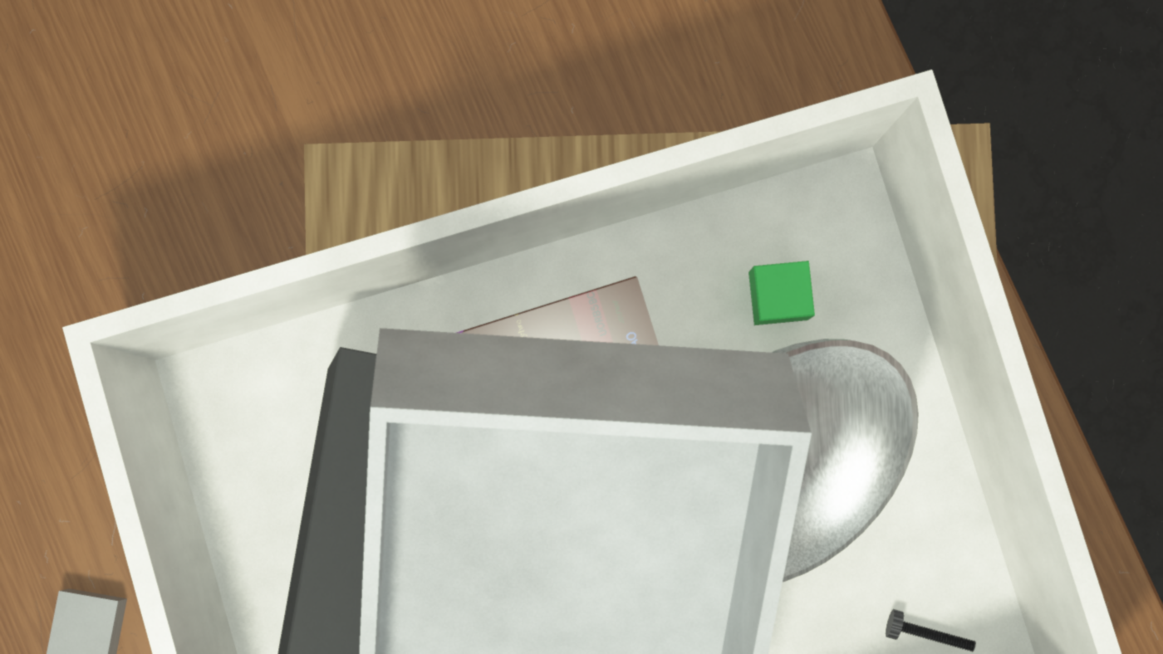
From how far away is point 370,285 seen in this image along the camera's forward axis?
2.733 feet

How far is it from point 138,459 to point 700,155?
11.31 inches

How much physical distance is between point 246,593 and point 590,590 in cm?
21.5

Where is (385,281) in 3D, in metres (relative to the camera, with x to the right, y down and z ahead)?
(-0.096, -0.022, 0.836)

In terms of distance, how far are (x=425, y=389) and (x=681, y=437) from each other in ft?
0.31

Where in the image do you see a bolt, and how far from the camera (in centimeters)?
[925, 632], 84.8 centimeters

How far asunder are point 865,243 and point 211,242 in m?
0.33

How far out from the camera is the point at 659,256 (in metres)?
0.87

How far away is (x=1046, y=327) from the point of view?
171.5 cm

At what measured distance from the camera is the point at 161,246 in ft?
2.87

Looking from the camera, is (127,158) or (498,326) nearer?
(498,326)

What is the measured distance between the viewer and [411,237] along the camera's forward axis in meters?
0.76

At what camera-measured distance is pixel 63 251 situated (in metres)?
0.88

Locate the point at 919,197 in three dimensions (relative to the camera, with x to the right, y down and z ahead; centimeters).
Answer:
(16.0, -6.2, 81.4)

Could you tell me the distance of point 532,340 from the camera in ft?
2.19

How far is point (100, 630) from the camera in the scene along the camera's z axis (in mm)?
841

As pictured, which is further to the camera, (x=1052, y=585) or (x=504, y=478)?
(x=1052, y=585)

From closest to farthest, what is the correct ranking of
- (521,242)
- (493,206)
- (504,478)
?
(504,478)
(493,206)
(521,242)
